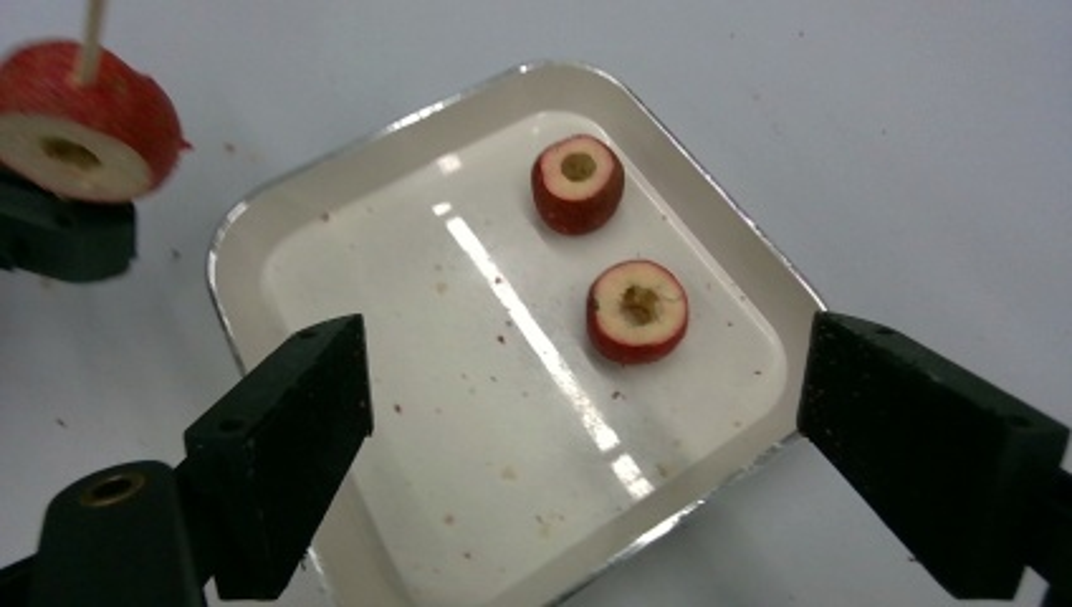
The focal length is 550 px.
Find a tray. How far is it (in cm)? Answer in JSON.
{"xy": [544, 451], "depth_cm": 15.5}
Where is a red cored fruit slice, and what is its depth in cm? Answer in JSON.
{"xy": [577, 170], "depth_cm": 17.7}
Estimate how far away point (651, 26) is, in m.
0.231
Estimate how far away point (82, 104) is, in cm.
10.7
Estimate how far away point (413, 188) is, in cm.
19.6
